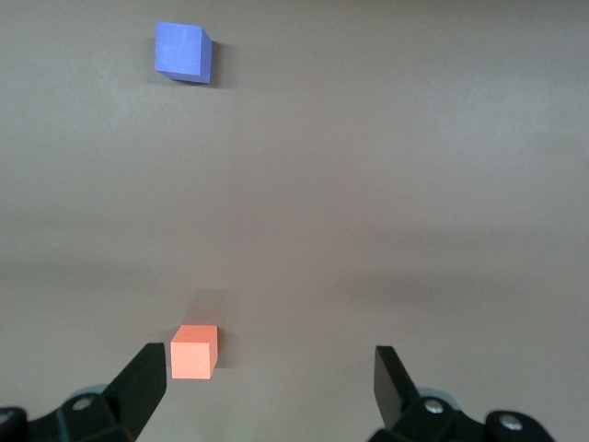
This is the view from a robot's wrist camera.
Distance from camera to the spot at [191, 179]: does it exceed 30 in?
nope
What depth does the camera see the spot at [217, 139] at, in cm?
54.2 cm.
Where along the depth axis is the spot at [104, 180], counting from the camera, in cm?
Somewhere near 55.1 cm.
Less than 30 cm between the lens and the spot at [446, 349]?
nope
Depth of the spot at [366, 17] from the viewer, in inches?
The spot at [366, 17] sits about 20.2 in away.
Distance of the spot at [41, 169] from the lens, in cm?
It's roughly 54.5 cm from the lens.
